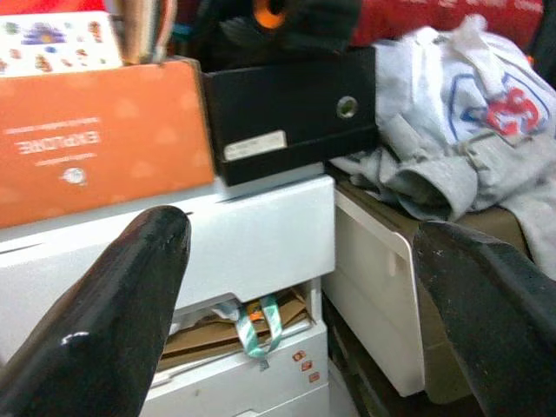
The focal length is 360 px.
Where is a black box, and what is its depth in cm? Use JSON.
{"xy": [286, 104], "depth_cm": 37.1}
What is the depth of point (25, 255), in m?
0.344
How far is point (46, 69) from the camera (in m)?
0.321
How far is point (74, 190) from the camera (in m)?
0.347
